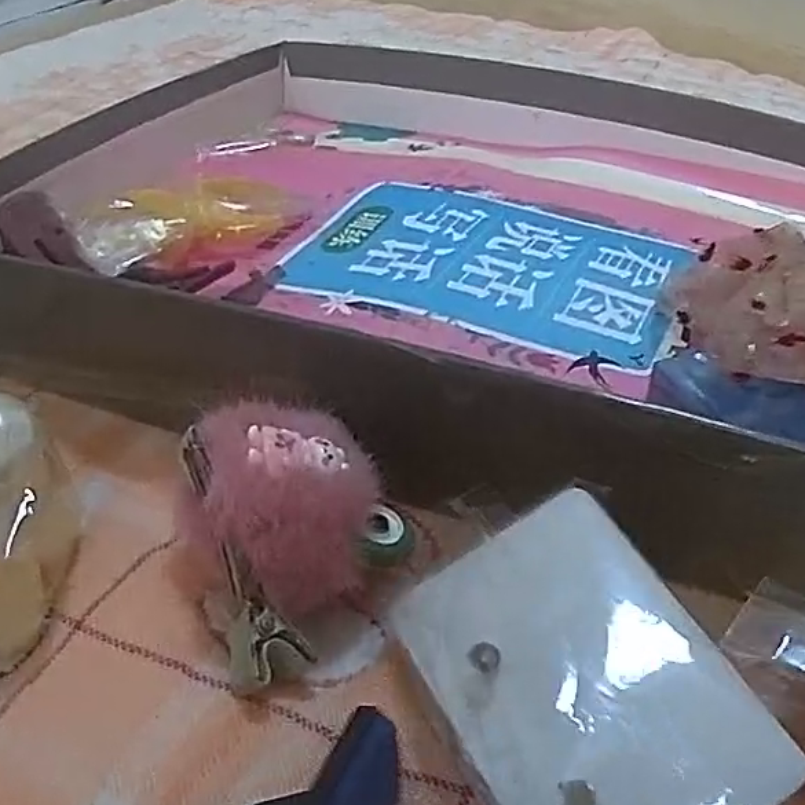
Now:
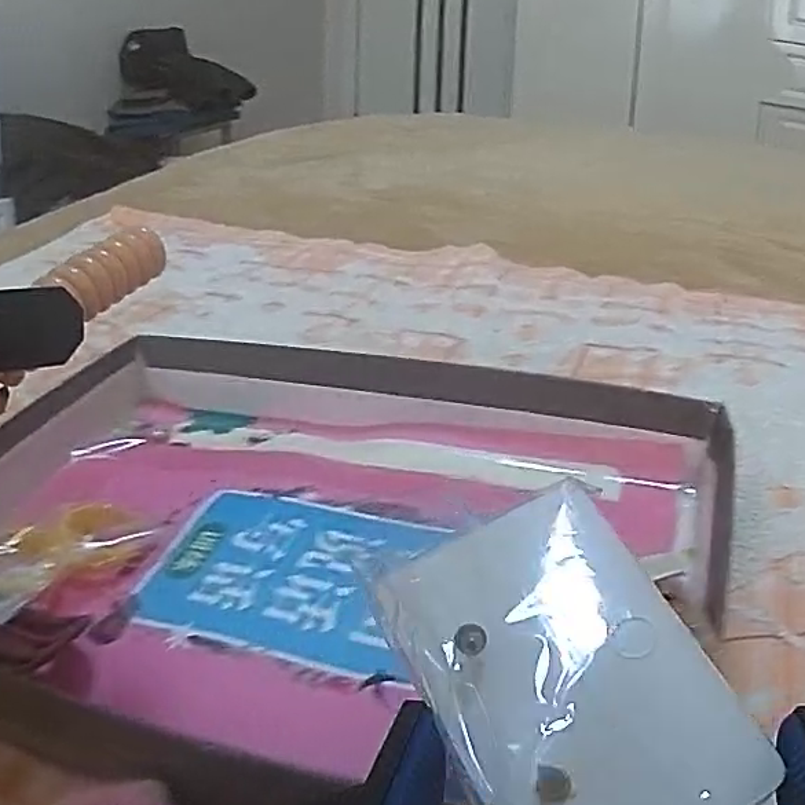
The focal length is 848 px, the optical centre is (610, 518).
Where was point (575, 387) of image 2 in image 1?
[786, 127]
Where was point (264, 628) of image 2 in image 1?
[447, 299]
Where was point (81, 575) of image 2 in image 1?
[215, 240]
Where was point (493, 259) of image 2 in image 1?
[650, 42]
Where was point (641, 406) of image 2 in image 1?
out of view
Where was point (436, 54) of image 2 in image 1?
out of view
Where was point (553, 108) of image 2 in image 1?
out of view
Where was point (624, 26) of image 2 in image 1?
out of view
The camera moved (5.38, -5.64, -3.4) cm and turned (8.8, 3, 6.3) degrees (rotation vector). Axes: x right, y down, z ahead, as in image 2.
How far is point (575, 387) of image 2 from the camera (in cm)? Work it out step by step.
In image 1: (786, 127)
Lens distortion: too large to triangulate
Depth by eye: about 36.7 cm
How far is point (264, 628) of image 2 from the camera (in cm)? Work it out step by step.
In image 1: (447, 299)
Lens distortion: too large to triangulate
Depth by eye: about 26.6 cm
